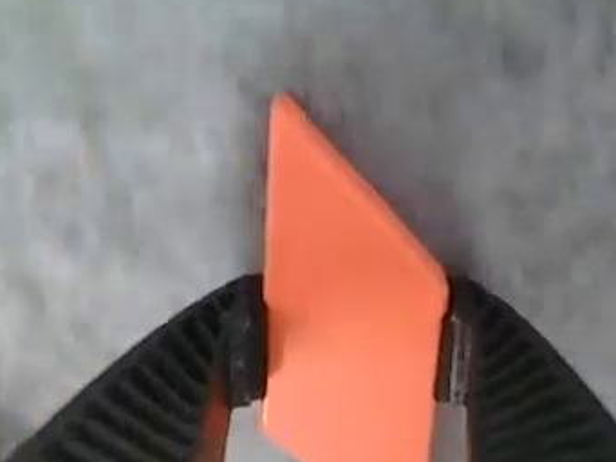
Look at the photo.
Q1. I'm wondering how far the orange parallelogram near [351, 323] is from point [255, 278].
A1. 1.6 cm

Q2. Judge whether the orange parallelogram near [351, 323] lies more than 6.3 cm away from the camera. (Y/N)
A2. Y

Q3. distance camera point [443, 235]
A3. 11.7 cm

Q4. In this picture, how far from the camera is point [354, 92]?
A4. 11.1 cm

